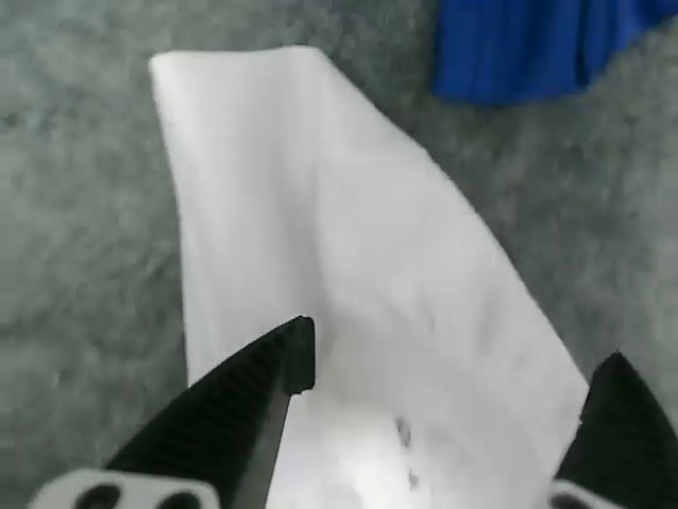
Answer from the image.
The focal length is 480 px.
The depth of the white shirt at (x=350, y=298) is 143 millimetres.
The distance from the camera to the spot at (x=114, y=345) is 149 millimetres.
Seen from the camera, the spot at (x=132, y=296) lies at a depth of 146 millimetres.
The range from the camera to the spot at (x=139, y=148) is 137 millimetres.
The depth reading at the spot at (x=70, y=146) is 136 millimetres.
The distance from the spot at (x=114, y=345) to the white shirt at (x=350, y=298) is 75 millimetres.
